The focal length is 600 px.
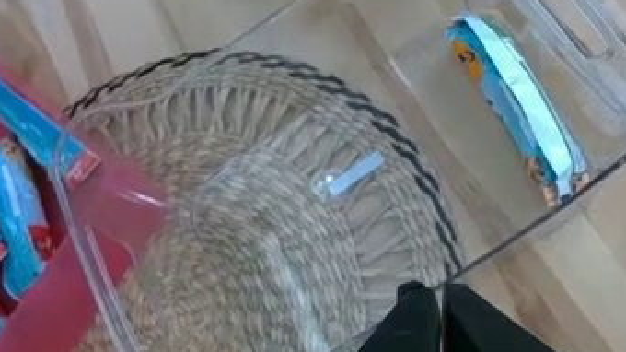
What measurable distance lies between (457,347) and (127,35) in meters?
0.442

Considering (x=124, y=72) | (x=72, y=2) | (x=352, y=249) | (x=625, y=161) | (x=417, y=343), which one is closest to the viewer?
(x=417, y=343)

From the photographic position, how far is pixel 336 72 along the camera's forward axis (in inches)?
15.78

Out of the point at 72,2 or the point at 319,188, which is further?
the point at 72,2

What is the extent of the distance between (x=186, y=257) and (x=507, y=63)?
23.3 cm

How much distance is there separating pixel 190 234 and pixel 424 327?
1.098 ft

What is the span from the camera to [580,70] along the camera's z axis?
13.34 inches

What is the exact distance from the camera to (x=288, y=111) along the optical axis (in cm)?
40.1

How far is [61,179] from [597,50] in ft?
1.171

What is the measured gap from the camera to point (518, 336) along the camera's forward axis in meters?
0.079

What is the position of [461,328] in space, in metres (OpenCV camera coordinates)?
(0.021, 0.022, 0.084)

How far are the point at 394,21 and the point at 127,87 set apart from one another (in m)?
0.201

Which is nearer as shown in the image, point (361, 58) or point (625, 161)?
point (625, 161)

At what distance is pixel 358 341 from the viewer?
0.343 metres

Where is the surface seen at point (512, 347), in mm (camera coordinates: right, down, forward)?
(26, 22, 75)

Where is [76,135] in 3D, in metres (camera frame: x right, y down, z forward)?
(-0.159, -0.027, 0.434)

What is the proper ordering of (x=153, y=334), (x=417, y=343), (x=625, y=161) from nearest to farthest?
(x=417, y=343)
(x=625, y=161)
(x=153, y=334)

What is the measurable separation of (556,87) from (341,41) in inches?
5.68

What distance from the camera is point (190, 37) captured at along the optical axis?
0.455 m

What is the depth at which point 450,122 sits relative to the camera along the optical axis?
1.185 ft

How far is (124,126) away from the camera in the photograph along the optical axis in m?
0.451

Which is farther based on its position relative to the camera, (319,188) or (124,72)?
(124,72)

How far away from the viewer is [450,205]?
34.6 centimetres
